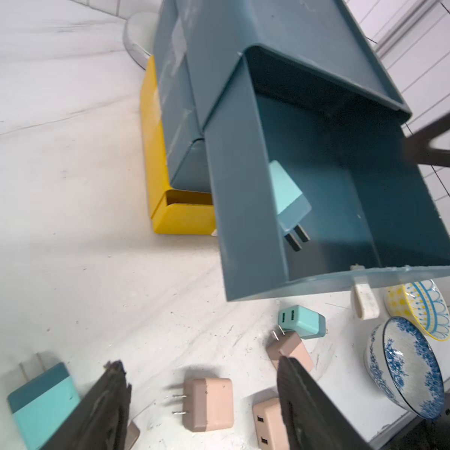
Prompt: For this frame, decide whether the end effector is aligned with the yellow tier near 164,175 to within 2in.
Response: yes

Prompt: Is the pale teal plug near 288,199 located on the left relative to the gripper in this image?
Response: no

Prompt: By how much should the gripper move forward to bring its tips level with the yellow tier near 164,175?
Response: 7.9in

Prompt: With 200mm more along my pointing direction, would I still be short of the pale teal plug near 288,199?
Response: no

